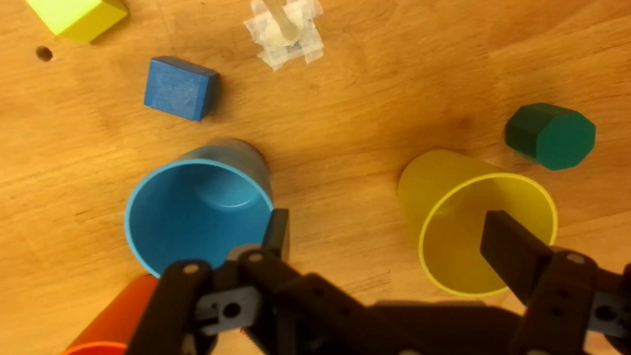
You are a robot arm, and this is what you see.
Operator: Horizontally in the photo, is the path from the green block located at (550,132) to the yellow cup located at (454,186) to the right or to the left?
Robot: Left.
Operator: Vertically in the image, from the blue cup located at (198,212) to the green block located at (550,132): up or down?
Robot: Up.
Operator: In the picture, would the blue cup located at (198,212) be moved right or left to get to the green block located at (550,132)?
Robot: Right.
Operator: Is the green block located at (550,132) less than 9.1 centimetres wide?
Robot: Yes.
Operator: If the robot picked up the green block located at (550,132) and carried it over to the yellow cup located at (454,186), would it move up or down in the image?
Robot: Down.
